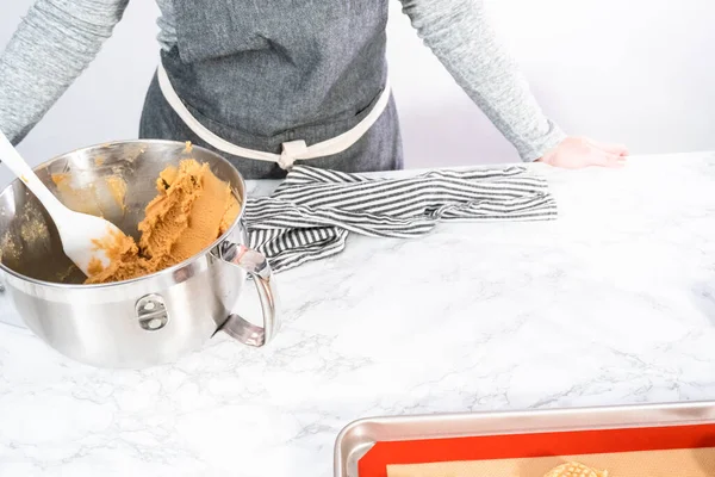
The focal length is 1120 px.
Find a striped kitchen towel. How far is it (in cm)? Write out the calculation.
Position in the image: (384, 206)
Endpoints: (246, 223), (546, 187)
Size in pixels = √((546 - 246)² + (223 - 187)²) = 302 px
Physical size ≈ 38.0 cm
Distance from the camera = focal length × physical size / size in pixels = 1120 × 38.0 / 302 = 140.9 cm
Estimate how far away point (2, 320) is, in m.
1.269
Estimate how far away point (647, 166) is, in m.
1.496
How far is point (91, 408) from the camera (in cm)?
117.2
